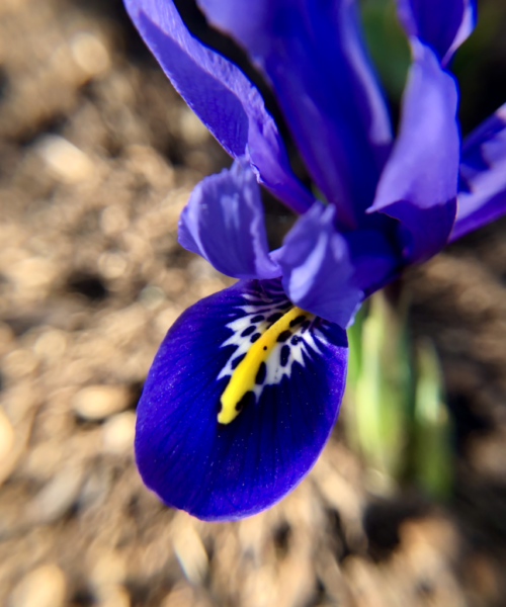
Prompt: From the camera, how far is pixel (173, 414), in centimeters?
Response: 5.3

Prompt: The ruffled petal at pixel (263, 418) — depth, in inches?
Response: 2.1

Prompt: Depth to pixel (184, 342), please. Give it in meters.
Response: 0.055

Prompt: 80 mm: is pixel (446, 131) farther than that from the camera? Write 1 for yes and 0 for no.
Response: 0

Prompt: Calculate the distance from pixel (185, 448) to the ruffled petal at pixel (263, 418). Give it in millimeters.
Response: 8

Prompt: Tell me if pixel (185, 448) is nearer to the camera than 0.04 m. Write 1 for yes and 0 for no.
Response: 0

